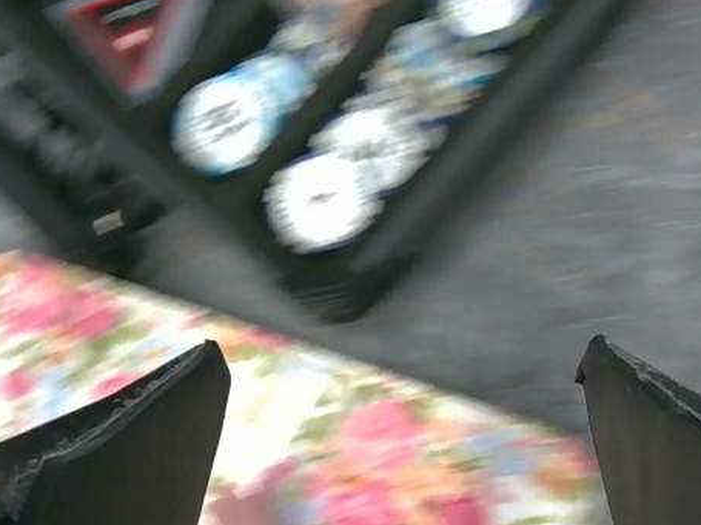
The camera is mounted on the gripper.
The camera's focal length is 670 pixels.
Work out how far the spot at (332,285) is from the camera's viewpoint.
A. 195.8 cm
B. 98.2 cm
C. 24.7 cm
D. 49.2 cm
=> C
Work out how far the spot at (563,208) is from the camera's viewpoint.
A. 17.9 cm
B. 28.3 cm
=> B
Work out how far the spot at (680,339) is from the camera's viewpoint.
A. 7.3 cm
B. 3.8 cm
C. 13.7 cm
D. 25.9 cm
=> D
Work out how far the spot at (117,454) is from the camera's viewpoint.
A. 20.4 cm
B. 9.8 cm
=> B
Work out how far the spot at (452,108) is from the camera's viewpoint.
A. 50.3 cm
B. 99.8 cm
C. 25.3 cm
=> C
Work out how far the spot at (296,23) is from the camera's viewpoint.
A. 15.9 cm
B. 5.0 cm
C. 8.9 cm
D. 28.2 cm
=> D
